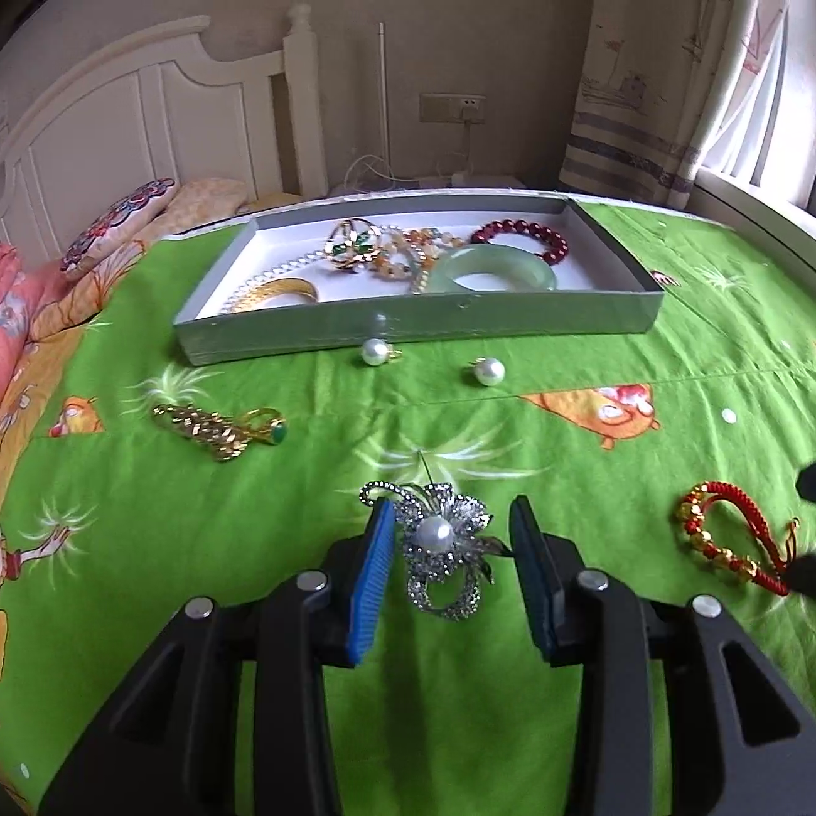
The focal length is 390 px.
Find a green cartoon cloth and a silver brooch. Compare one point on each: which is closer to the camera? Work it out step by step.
Green cartoon cloth: at (745, 383), depth ≈ 19.4 cm
Silver brooch: at (442, 522), depth ≈ 11.3 cm
Compare the depths: 11.3 < 19.4
Answer: silver brooch
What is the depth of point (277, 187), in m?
0.852
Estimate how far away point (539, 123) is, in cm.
83.9
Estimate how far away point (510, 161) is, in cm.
92.1
